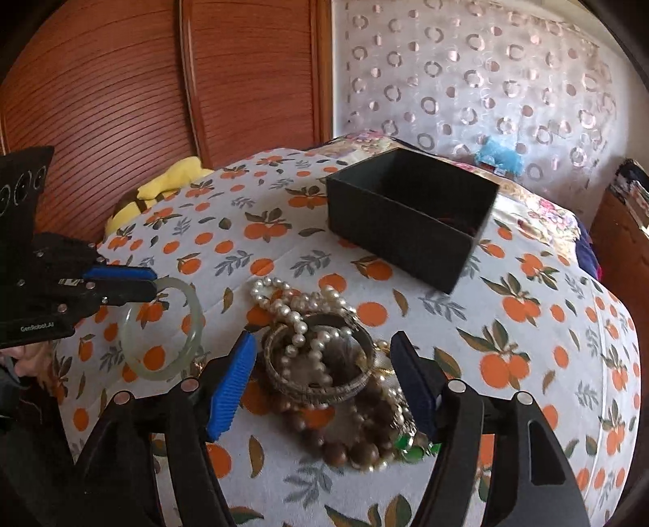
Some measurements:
Q: Does the spot at (523, 214) lie farther from the camera than the spot at (256, 235)?
Options: No | Yes
A: Yes
Q: Which one is more distant from the lens: the spot at (405, 76) or the spot at (473, 353)?
Options: the spot at (405, 76) | the spot at (473, 353)
A: the spot at (405, 76)
Q: If I drew a straight line from the spot at (451, 266) to the spot at (506, 373), how long would it be?
Options: 2.0 inches | 3.5 inches
A: 3.5 inches
Q: How far into the scene is the spot at (506, 373), counting from the camera?
Options: 9.4 inches | 5.0 inches
A: 5.0 inches
Q: What depth does the camera see the spot at (451, 266) at?
Options: 6.3 inches | 3.5 inches | 11.3 inches | 20.2 inches
A: 6.3 inches
Q: i need the depth for the spot at (320, 483)
Options: 3.7 inches | 7.3 inches
A: 3.7 inches
